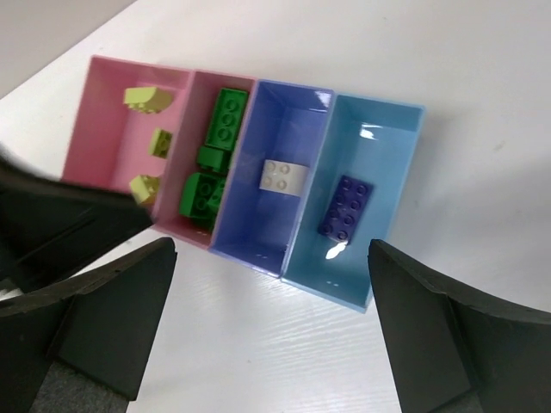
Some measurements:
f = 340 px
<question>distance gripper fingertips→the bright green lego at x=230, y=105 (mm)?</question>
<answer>251 mm</answer>
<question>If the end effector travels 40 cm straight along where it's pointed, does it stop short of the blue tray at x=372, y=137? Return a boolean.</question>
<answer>false</answer>
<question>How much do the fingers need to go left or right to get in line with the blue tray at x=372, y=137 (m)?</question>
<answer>right by 0.094 m</answer>
